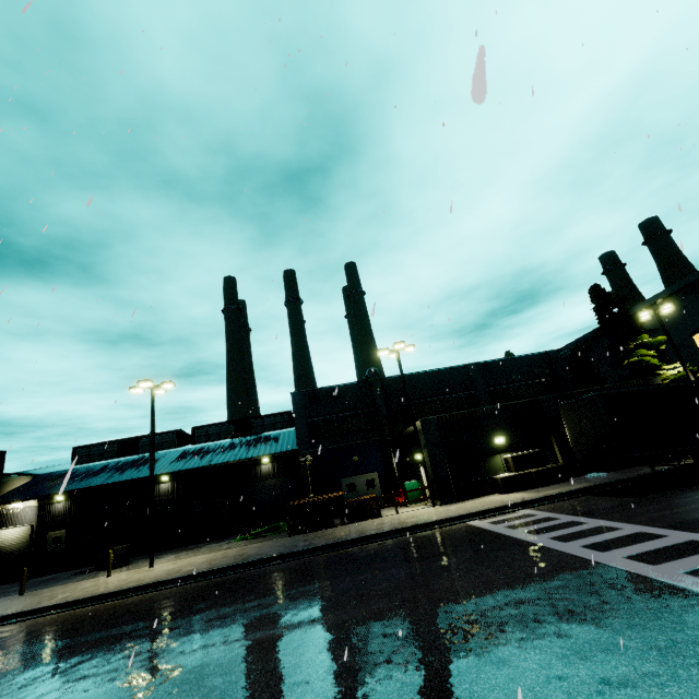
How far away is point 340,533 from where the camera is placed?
17.3 meters

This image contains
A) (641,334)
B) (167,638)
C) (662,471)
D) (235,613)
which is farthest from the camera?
(641,334)

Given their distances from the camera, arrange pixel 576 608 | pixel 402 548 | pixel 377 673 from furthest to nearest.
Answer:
1. pixel 402 548
2. pixel 576 608
3. pixel 377 673

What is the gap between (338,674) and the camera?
5.43m

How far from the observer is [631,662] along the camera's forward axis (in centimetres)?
441

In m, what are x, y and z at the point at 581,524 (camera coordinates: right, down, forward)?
(7.49, 5.66, 11.28)

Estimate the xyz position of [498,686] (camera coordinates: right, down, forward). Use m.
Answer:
(1.90, 4.29, 4.45)

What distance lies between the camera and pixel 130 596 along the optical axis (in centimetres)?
1354

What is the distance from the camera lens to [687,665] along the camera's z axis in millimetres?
4164

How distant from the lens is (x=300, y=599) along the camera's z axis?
9383 mm

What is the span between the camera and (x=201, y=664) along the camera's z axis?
6.68m

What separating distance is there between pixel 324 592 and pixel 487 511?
944 cm

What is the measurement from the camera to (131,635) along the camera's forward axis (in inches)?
360

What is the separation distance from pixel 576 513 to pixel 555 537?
3.41 meters

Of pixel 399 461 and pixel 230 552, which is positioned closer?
pixel 230 552

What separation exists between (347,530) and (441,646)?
13.1 meters

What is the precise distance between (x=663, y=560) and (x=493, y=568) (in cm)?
349

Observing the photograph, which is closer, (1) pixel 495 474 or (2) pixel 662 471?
(2) pixel 662 471

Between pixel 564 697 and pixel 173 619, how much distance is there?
9986 mm

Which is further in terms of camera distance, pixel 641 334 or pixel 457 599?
pixel 641 334

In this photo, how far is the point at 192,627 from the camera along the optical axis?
28.9 ft

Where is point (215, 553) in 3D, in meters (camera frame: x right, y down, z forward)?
(-7.23, 11.01, 18.89)

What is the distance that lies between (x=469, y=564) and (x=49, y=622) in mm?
14468
